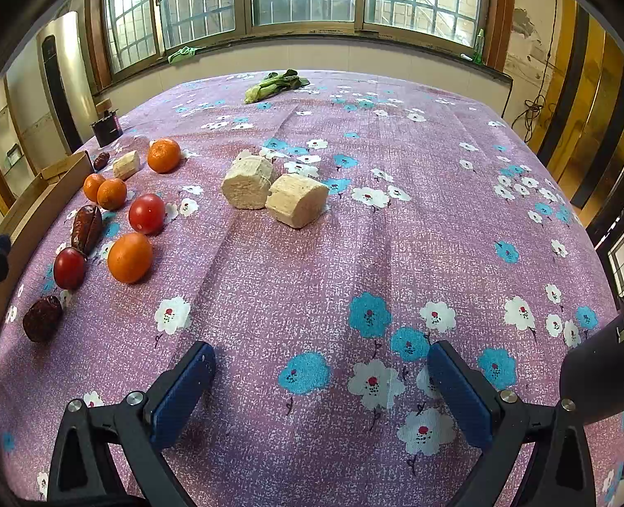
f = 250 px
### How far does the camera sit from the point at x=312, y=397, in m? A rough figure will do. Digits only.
0.10

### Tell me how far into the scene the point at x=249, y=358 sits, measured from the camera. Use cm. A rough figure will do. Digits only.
11

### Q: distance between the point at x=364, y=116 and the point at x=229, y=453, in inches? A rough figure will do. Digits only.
14

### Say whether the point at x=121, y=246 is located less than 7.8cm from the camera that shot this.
no

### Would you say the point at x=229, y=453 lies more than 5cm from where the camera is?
yes

